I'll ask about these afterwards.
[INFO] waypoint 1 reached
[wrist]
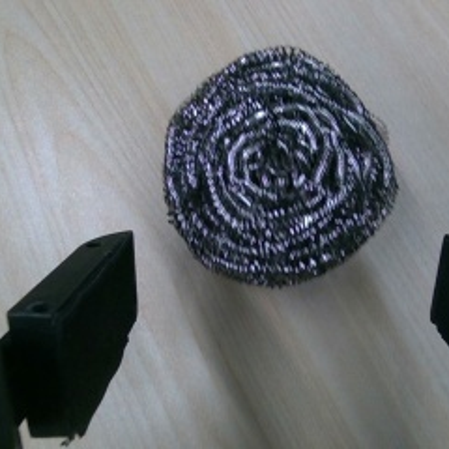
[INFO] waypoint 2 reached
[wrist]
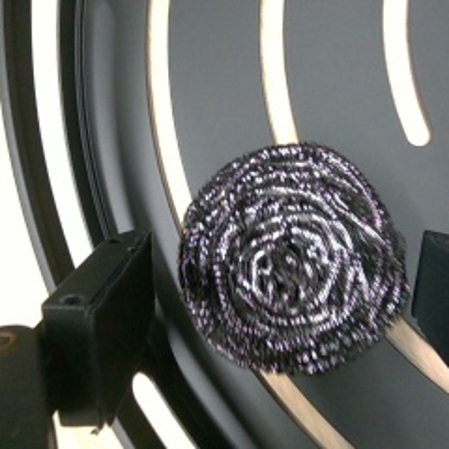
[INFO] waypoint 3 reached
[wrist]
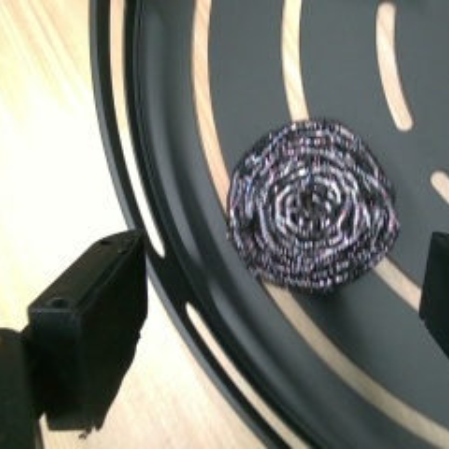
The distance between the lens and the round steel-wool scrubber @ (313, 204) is 130 mm.
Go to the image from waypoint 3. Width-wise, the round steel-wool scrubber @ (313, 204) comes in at 54 mm.
